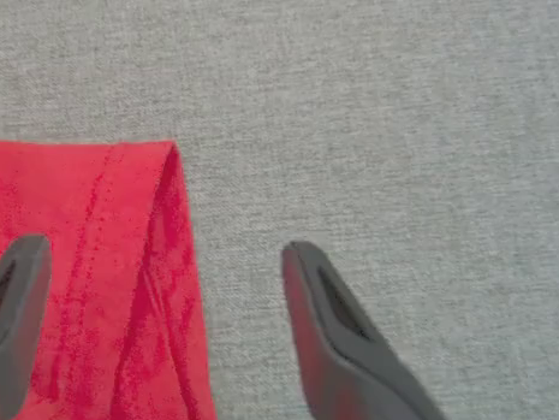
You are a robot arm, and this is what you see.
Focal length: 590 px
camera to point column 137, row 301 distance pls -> The z-distance from the camera to point column 137, row 301 is 6.2 in.
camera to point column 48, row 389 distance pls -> The z-distance from the camera to point column 48, row 389 is 5.5 in.
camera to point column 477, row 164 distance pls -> The z-distance from the camera to point column 477, row 164 is 7.3 in.
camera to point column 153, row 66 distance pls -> The z-distance from the camera to point column 153, row 66 is 7.3 in.
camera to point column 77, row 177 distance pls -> The z-distance from the camera to point column 77, row 177 is 6.2 in.
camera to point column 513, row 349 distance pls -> The z-distance from the camera to point column 513, row 349 is 6.7 in.
